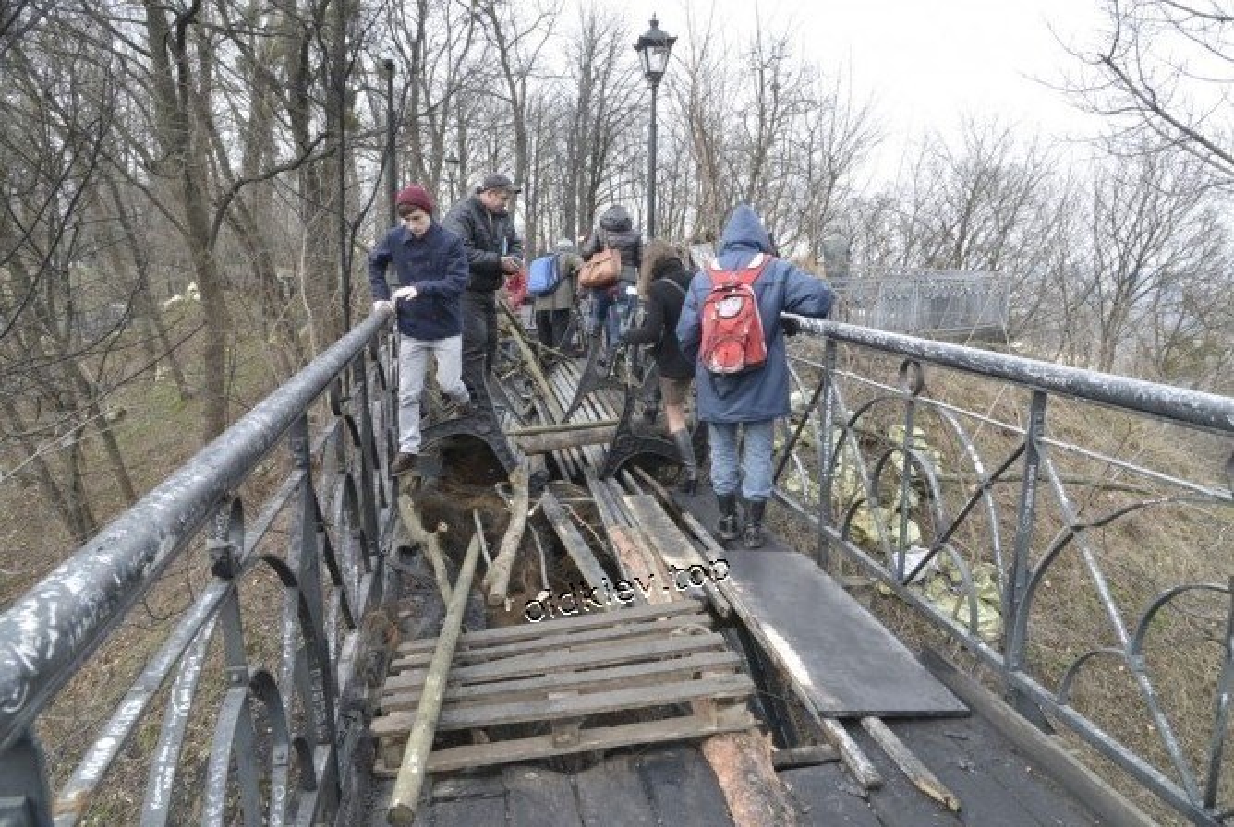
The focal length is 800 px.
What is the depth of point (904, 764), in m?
2.300
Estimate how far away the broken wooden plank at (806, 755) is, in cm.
235.9
